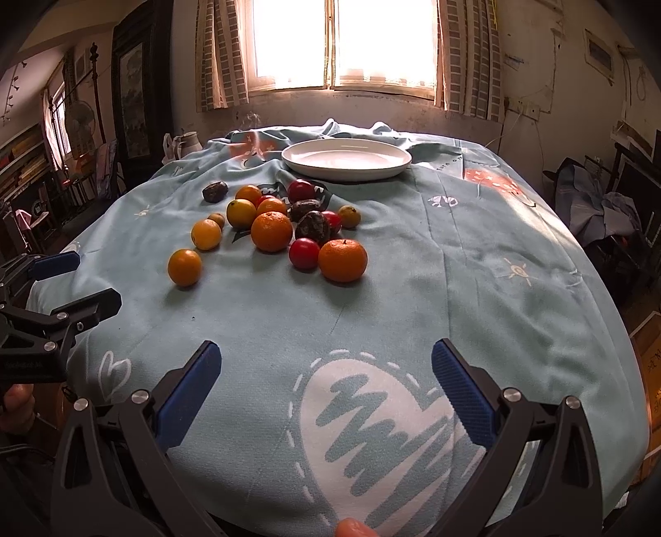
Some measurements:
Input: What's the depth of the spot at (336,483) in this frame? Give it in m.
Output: 0.096
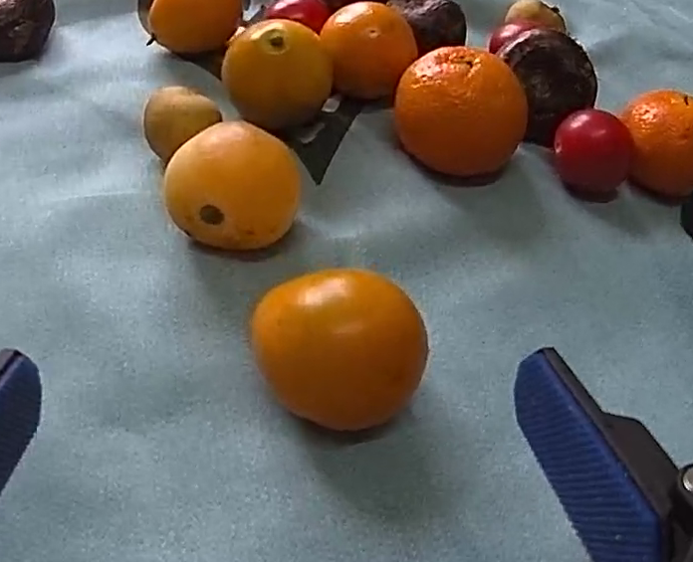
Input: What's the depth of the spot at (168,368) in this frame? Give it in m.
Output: 0.151
